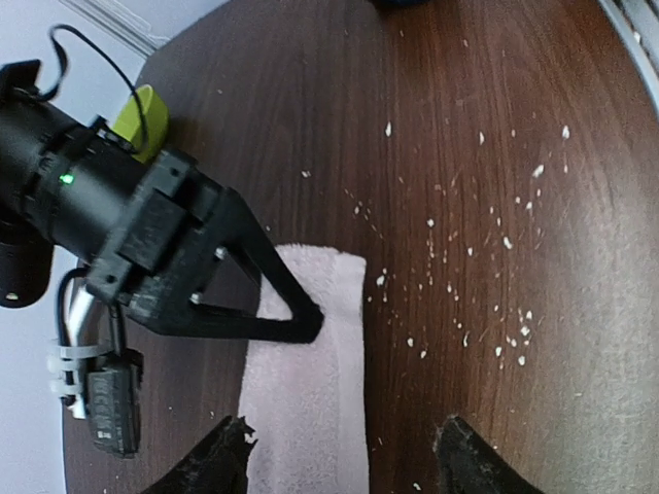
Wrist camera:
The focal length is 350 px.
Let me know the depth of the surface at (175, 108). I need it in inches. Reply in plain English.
I'd estimate 15.7 inches.
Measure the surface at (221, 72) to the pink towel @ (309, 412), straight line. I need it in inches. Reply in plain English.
roughly 15.3 inches
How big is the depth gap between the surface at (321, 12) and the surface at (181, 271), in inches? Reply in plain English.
7.2 inches, approximately.
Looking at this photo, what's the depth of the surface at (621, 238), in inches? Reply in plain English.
5.5 inches.
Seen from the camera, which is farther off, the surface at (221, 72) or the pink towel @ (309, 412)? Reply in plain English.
It would be the surface at (221, 72).
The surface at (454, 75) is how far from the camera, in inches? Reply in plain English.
Approximately 8.3 inches.
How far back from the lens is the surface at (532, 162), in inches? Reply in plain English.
Maybe 6.8 inches.
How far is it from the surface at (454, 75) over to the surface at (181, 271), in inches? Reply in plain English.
The distance is about 8.4 inches.
